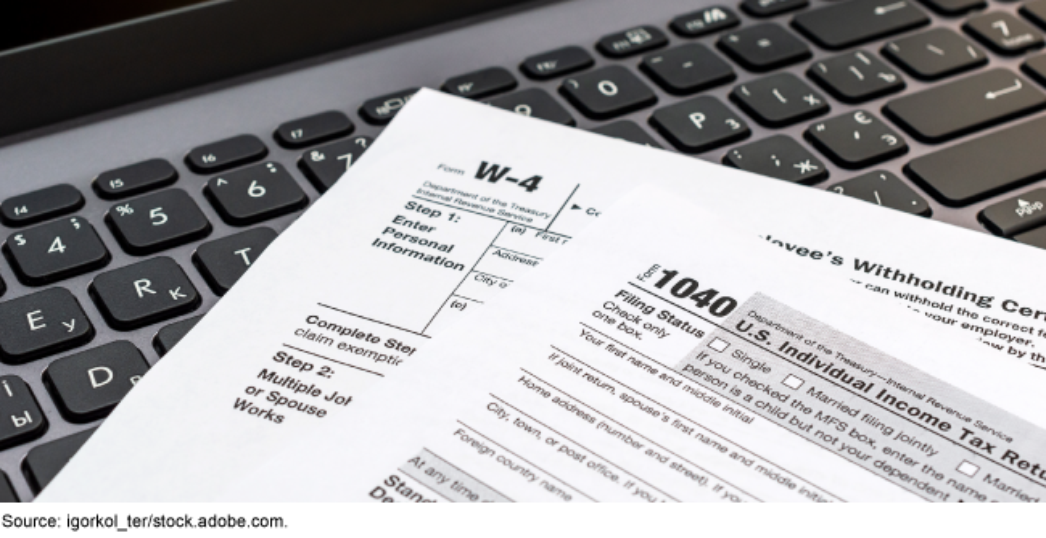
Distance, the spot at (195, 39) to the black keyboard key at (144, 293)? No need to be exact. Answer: Estimated: 0.06 metres.
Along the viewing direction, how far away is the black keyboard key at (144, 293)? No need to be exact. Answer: Estimated at 0.23 metres.
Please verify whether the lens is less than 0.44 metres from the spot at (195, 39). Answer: Yes
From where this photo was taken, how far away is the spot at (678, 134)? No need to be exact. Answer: Roughly 0.27 metres.
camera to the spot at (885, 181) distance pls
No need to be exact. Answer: About 0.26 metres.
